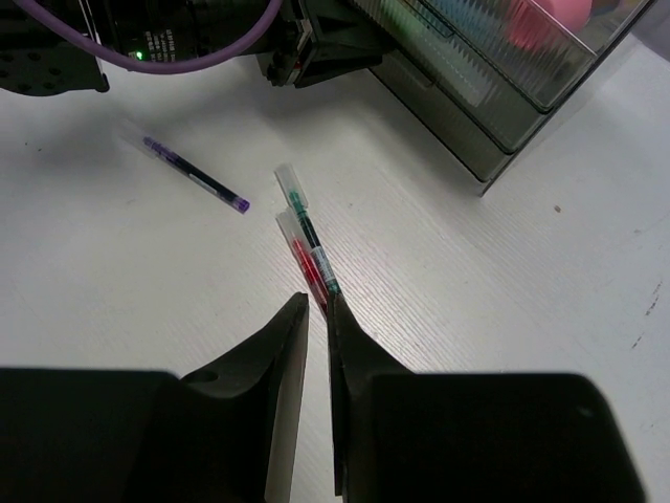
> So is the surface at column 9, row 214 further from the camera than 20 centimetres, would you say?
yes
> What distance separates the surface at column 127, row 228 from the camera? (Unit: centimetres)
34.1 centimetres
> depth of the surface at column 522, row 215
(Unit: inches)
14.3 inches
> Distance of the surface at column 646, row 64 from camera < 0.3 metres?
no
